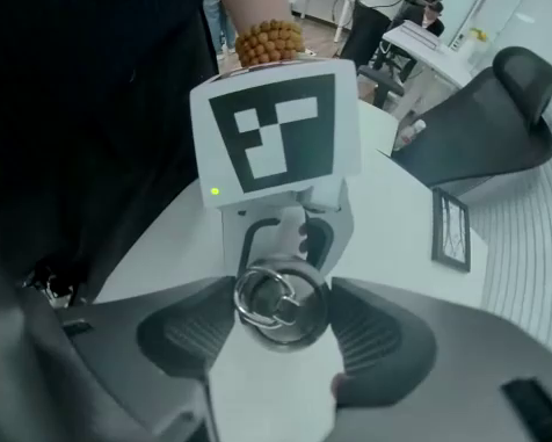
Distance of pixel (142, 198) from the lens in cm?
Answer: 20.1cm
Distance of pixel (418, 227) from the lens in cm?
Answer: 26.5cm
Distance of pixel (380, 281) from the lens in cm?
Answer: 24.0cm
Distance of pixel (353, 221) from the lens in cm?
Answer: 15.5cm
